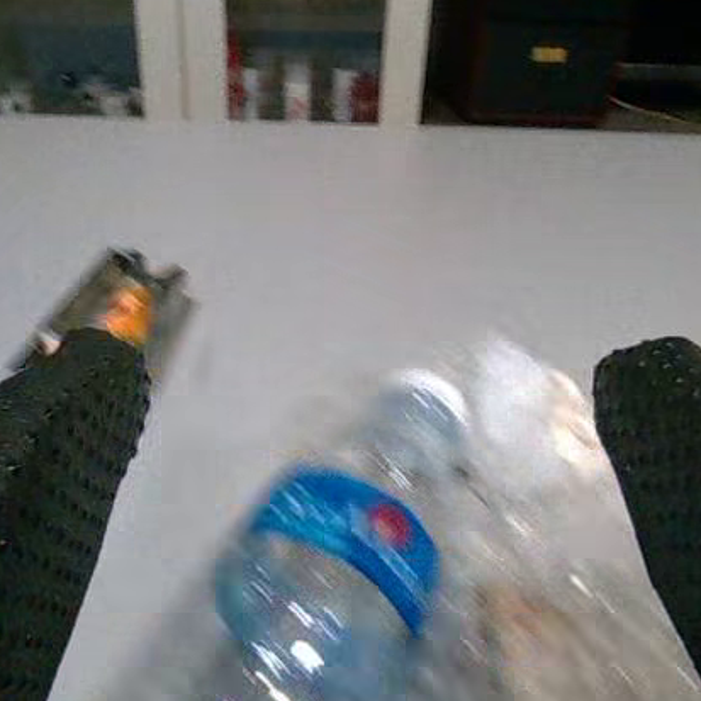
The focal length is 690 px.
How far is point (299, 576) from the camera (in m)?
0.141
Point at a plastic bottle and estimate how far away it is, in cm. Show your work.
Position in the image: (326, 584)
Endpoints: (244, 533), (437, 569)
Size in the image = √((437 − 244)² + (569 − 533)²) = 196 px
Physical size ≈ 4.3 cm
Depth = focal length × physical size ÷ size in the image = 690 × 4.3 ÷ 196 = 15.1 cm
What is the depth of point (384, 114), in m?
1.084
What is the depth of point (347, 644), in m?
0.140
